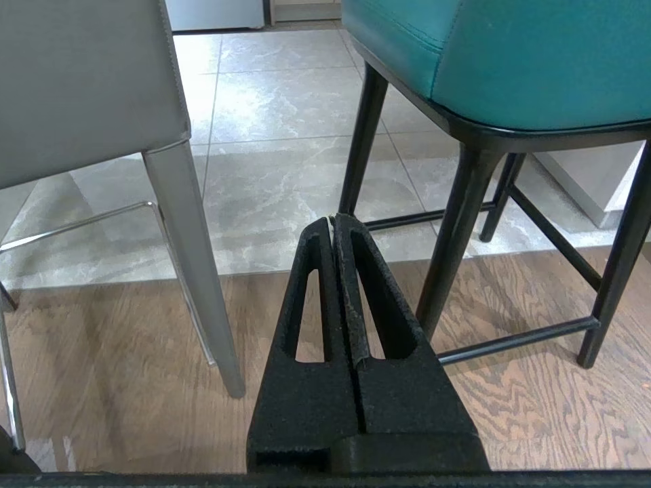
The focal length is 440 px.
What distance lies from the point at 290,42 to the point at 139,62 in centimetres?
182.3

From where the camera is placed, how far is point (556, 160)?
1.161 meters

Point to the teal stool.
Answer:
(542, 62)

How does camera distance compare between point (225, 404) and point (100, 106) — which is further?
point (225, 404)

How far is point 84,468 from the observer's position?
0.671 m

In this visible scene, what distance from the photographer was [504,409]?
0.767 metres

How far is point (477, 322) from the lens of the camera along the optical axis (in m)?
0.894

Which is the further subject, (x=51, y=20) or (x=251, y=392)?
(x=251, y=392)

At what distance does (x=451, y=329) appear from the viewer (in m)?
0.880

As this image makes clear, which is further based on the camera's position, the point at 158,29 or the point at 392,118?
the point at 392,118

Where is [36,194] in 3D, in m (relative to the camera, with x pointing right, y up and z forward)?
(-0.803, 0.138, 1.151)

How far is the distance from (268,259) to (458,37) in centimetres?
71.2

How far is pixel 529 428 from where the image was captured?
74.7 centimetres

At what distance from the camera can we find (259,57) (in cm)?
186.6

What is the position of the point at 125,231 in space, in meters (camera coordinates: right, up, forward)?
(-0.501, 0.032, 1.057)

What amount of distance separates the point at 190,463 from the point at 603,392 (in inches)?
28.60

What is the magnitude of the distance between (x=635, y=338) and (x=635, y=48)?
732mm

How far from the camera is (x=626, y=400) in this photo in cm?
78.8
